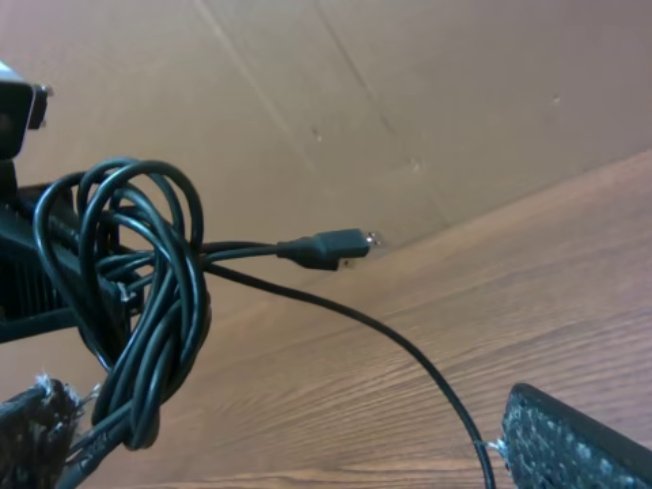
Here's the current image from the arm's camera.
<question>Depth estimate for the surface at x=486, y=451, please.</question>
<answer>14.8 inches</answer>
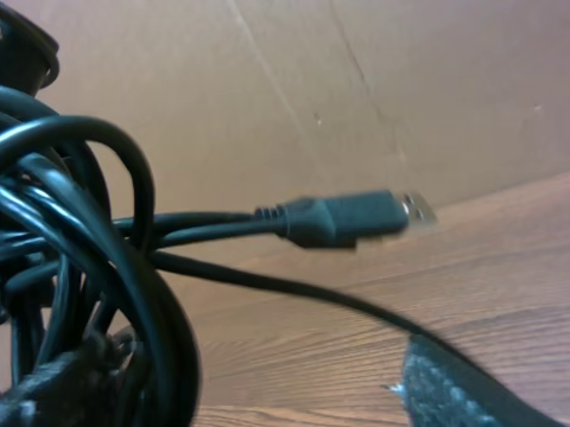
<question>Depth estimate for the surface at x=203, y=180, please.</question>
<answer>32.2 inches</answer>
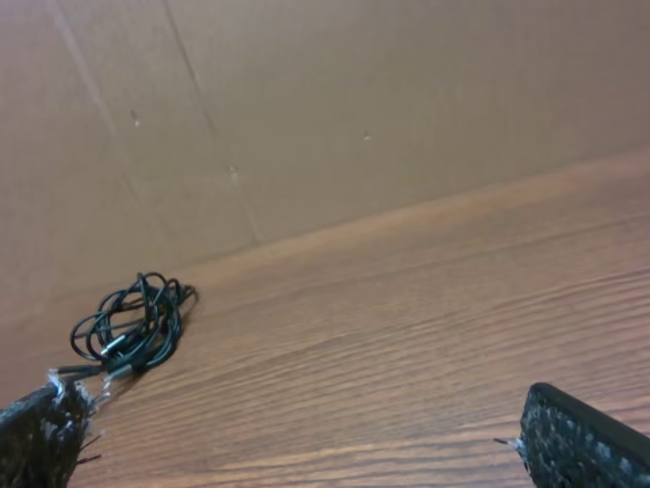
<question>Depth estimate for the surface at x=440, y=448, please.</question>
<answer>11.2 inches</answer>
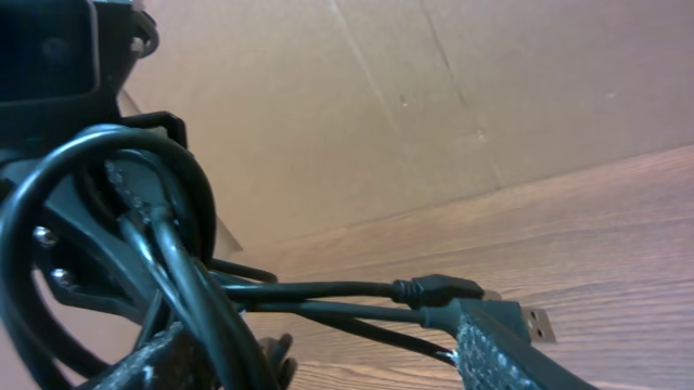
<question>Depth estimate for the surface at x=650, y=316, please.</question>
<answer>13.3 inches</answer>
